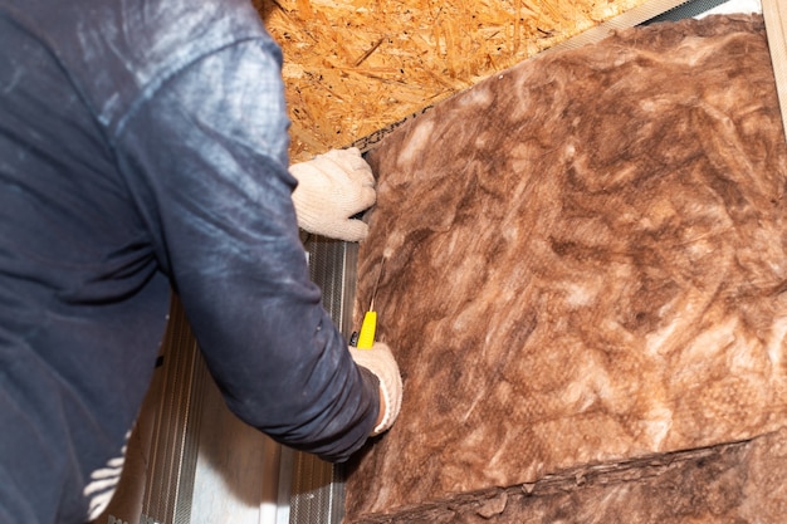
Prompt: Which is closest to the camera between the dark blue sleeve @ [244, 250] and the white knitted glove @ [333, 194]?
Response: the dark blue sleeve

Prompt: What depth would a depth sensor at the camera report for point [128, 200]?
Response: about 3.7 ft

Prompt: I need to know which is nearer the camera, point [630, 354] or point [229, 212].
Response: point [229, 212]

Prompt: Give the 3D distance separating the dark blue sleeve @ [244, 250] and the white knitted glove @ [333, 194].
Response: about 1.9 ft

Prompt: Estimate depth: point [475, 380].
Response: about 5.0 ft

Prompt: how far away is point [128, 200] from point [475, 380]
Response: about 1.8 ft

